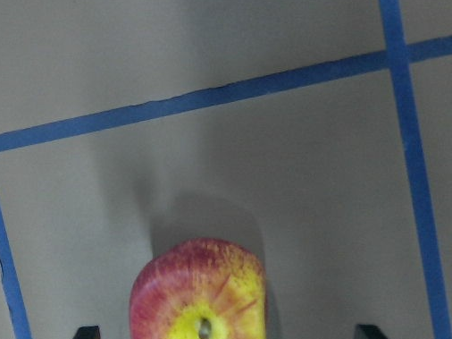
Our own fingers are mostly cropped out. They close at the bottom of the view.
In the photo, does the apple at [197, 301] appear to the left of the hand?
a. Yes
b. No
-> a.
